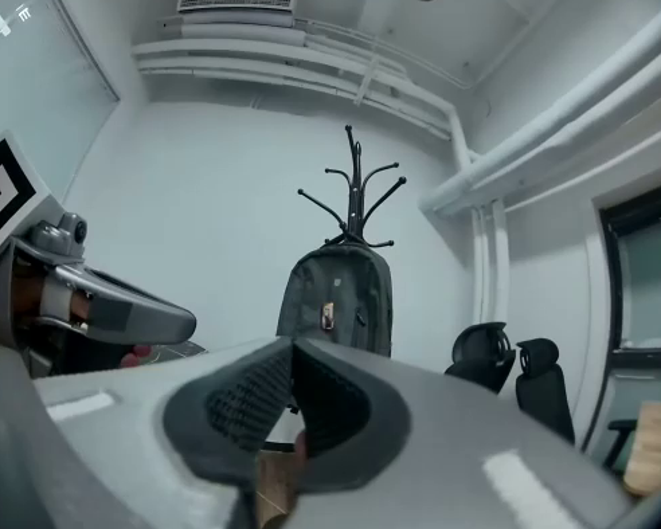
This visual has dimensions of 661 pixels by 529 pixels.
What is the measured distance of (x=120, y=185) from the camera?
970 millimetres

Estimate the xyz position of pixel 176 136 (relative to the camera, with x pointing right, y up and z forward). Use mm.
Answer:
(-1212, 1018, 1134)

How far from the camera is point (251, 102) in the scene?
4.406ft

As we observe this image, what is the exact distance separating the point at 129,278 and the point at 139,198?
599mm

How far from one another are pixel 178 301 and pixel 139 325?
129.8cm

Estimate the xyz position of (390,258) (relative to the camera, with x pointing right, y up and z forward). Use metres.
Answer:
(0.455, 0.041, 1.549)

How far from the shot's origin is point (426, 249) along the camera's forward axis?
1.671 metres

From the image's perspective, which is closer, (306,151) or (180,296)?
(180,296)

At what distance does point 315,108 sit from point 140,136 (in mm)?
1592

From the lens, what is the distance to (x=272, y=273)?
126.3cm

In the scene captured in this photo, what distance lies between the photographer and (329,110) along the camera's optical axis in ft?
5.088

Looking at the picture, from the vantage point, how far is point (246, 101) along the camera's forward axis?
4.363 feet

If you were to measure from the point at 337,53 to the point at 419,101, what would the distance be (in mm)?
822

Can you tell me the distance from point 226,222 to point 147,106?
152.2 cm

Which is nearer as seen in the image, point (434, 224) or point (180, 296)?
point (180, 296)

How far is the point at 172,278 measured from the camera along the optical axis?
42.00 inches

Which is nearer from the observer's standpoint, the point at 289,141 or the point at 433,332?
the point at 289,141

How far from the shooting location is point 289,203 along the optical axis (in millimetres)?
1349

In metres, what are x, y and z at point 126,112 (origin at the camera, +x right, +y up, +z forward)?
(-1.725, 1.293, 0.905)

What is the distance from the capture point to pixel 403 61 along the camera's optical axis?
121.7 centimetres

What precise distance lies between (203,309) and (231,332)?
22.9 cm
